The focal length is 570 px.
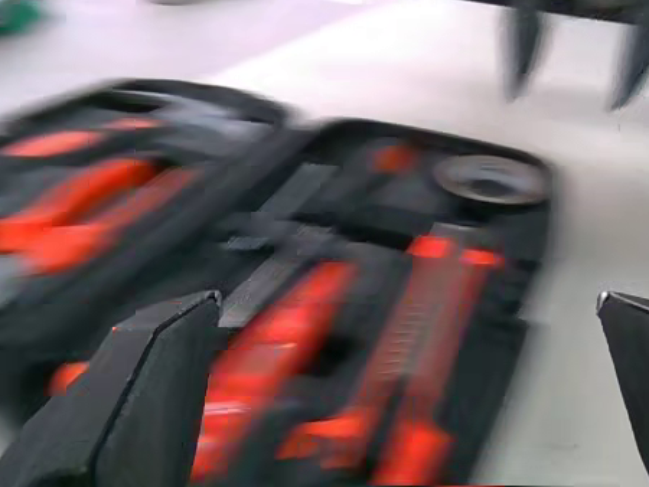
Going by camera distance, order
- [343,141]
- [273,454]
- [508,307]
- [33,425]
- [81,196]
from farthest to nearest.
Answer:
[343,141], [81,196], [508,307], [273,454], [33,425]

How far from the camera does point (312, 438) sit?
0.517ft

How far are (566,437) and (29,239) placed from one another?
0.203 meters

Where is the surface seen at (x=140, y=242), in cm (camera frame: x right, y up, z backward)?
(-6.9, 0.0, -22.0)

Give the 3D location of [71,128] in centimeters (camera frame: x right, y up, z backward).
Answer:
(-13.3, 6.0, -31.6)

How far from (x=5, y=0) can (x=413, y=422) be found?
0.621 metres

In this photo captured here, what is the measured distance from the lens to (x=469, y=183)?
28.2cm

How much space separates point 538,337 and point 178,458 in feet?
0.563

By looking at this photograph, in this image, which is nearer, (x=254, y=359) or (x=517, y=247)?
(x=254, y=359)

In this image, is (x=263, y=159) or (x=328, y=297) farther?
(x=263, y=159)

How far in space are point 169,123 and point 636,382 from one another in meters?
0.291

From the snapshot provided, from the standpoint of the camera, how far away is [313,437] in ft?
0.518

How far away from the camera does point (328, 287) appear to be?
0.685 feet

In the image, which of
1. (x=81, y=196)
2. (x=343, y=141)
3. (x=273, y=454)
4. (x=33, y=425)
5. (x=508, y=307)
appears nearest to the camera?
(x=33, y=425)

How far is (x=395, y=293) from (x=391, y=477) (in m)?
0.076

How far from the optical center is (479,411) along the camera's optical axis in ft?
0.521

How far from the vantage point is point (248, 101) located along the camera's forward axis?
1.171ft

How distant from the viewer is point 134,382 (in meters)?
0.070

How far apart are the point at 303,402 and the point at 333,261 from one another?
7.0 cm

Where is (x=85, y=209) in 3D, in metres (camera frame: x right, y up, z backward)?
(-0.099, 0.014, -0.246)

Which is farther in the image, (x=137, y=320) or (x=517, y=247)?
(x=517, y=247)

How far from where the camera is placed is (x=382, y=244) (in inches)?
9.99

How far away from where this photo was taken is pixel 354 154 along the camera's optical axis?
0.318 m
